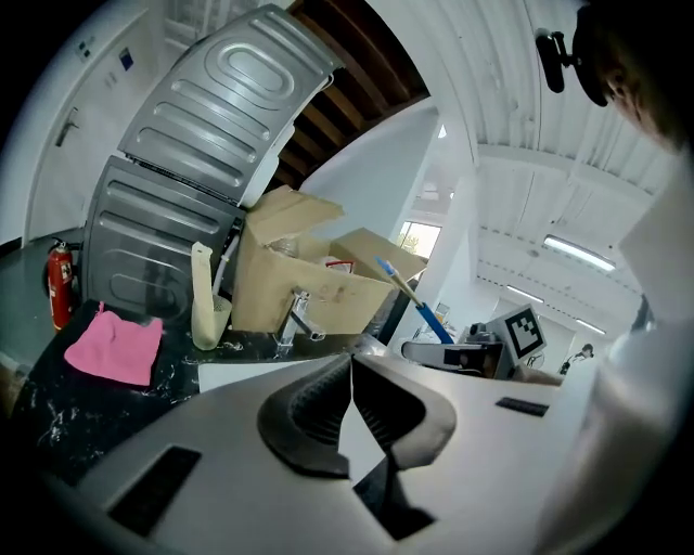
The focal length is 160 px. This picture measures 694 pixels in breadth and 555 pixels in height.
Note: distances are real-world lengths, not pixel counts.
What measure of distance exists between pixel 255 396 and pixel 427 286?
1.723m

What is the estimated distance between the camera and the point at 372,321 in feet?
4.376

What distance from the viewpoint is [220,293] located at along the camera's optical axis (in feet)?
1.808

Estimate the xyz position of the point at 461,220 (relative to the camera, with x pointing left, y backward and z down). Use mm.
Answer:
(-1208, -1470, -588)

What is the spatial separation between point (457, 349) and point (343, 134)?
1.978 meters

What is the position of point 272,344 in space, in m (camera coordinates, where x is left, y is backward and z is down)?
(0.197, -0.396, 0.181)

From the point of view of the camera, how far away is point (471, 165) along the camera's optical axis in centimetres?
126.2

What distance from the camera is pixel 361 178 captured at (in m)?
1.314

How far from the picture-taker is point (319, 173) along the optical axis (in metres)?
1.878

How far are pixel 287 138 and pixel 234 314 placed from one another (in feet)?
2.541

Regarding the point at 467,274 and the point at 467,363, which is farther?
the point at 467,274

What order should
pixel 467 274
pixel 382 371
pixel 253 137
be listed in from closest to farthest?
pixel 382 371 → pixel 253 137 → pixel 467 274

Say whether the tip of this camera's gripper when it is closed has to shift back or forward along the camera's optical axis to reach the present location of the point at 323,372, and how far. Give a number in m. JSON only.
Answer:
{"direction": "back", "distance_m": 0.024}

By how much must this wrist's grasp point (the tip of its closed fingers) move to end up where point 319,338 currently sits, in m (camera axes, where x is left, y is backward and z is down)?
(0.068, -0.235, 0.085)

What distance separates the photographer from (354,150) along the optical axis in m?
1.530

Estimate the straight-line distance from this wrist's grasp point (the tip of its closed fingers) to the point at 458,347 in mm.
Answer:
147

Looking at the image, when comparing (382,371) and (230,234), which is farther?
(230,234)

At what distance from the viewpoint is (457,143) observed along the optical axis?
3.670ft

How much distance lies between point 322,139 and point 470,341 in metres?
1.962

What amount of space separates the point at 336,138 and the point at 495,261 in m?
4.541

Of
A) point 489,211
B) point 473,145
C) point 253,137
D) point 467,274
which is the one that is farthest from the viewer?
point 467,274

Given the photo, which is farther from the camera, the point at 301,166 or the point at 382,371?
the point at 301,166

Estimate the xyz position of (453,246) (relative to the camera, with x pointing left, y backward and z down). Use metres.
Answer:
(-1.083, -1.471, -0.301)

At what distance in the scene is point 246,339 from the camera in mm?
354

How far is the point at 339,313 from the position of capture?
58.2 cm

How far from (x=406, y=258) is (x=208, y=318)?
841 millimetres

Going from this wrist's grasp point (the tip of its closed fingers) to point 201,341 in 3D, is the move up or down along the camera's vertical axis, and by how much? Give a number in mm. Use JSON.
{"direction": "down", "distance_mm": 77}
